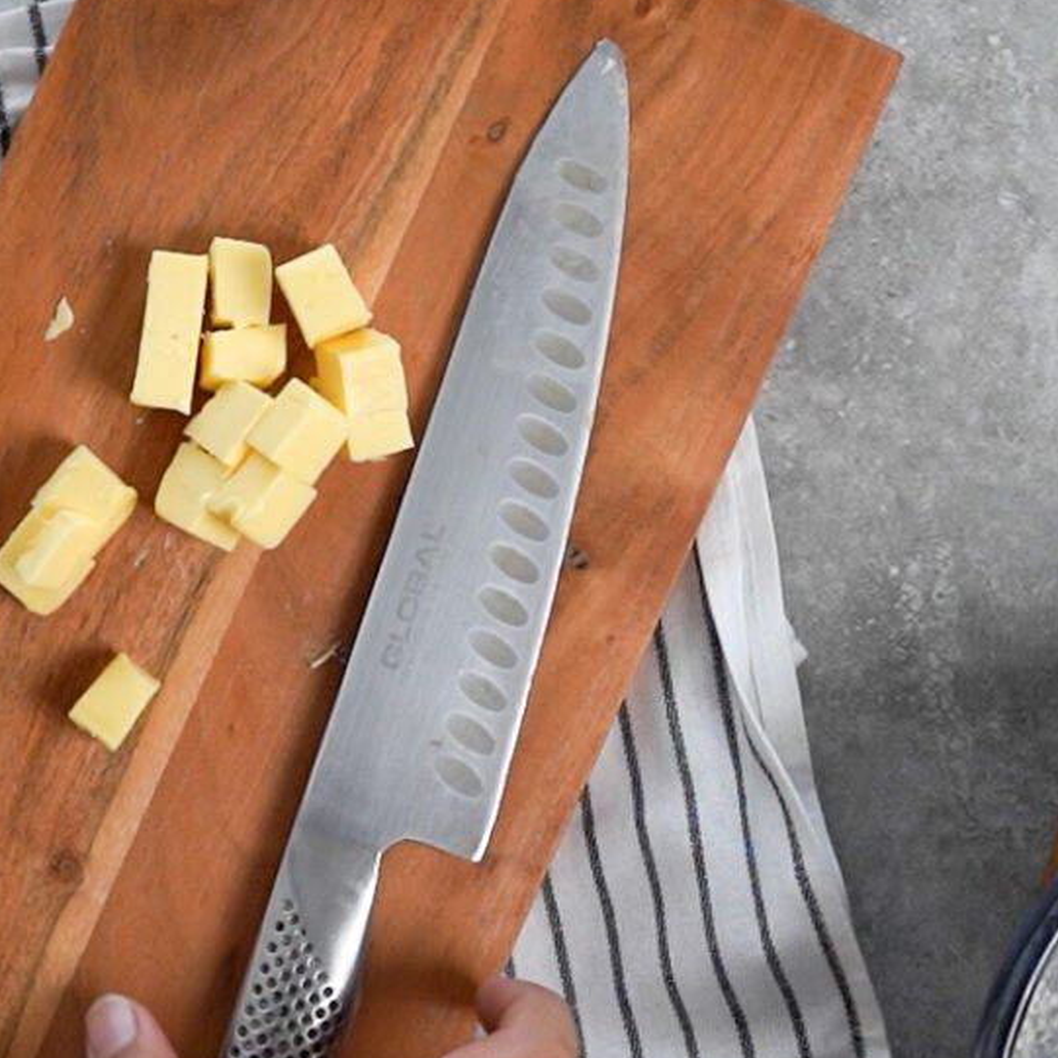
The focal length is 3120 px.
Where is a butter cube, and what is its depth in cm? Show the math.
Location: (169, 331)
Opposite edges: (159, 405), (178, 255)
Size in pixels = sqrt((178 - 159)^2 + (405 - 255)^2) = 151 px
Real size: about 3.6 cm
Depth = focal length * real size / size in pixels = 3120 * 3.6 / 151 = 74.4 cm
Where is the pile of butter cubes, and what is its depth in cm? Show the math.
Location: (225, 437)
Opposite edges: (69, 716), (345, 268)
Size in pixels = sqrt((345 - 69)^2 + (716 - 268)^2) = 526 px
Real size: about 12.6 cm
Depth = focal length * real size / size in pixels = 3120 * 12.6 / 526 = 74.7 cm
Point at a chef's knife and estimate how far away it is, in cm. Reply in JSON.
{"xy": [439, 617], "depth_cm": 74.9}
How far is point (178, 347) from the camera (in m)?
0.75
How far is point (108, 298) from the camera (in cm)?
76.2
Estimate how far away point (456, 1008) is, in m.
0.76
